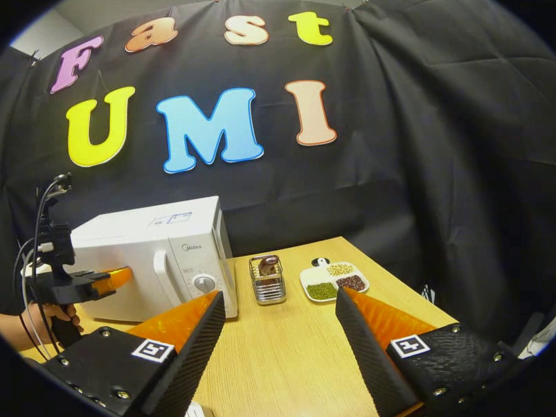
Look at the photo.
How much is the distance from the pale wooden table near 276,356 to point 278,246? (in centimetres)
52.4 cm.
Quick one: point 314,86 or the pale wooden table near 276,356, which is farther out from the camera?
Point 314,86.
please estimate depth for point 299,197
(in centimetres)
81.1 cm.
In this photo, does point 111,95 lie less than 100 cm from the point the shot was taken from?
Yes.
